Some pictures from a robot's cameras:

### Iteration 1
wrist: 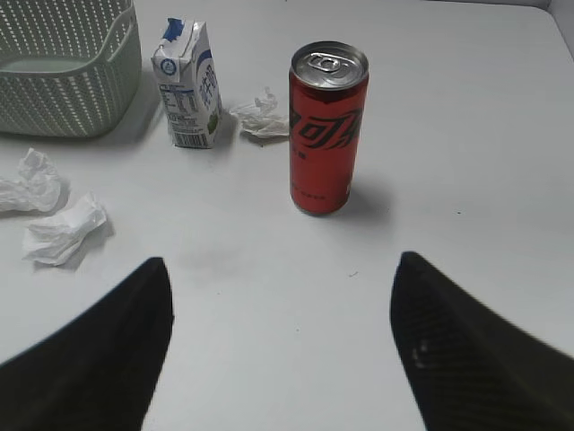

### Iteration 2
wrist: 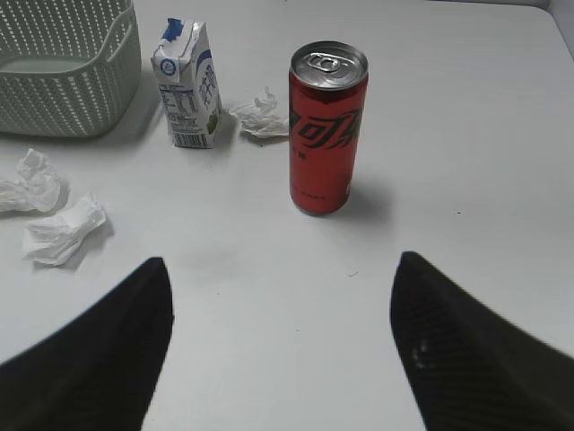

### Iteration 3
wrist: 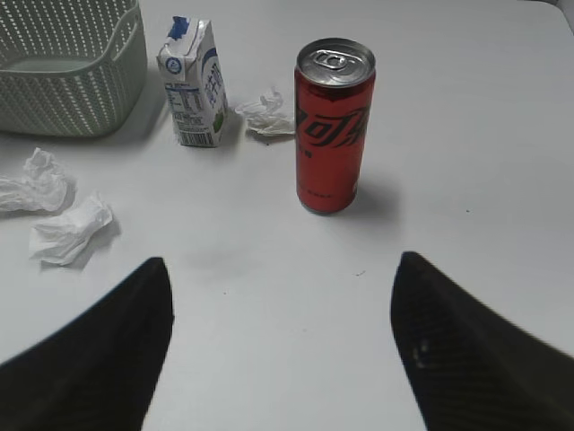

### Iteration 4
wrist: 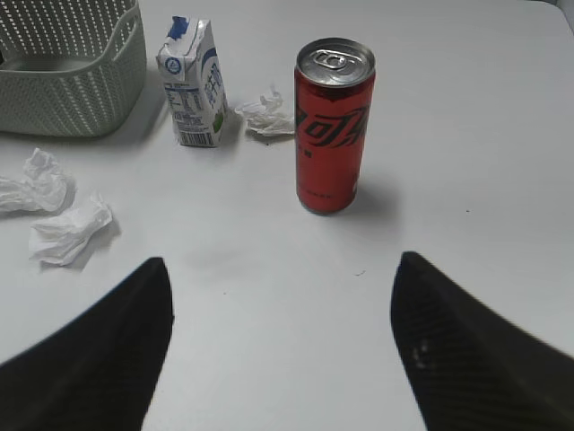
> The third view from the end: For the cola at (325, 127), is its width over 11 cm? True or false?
false
